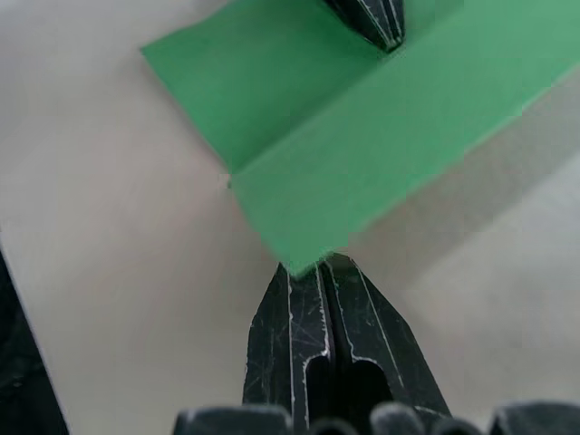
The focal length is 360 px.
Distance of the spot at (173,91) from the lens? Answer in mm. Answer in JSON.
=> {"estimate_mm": 141}
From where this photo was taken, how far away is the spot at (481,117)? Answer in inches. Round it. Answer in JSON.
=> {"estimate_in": 4}
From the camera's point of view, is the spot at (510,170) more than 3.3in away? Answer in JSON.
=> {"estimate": true}
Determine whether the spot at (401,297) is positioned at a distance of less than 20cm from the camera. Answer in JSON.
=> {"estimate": true}
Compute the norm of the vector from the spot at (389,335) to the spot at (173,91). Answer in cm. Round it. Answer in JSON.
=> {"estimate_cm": 12}
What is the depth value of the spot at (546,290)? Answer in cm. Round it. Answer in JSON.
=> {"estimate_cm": 9}
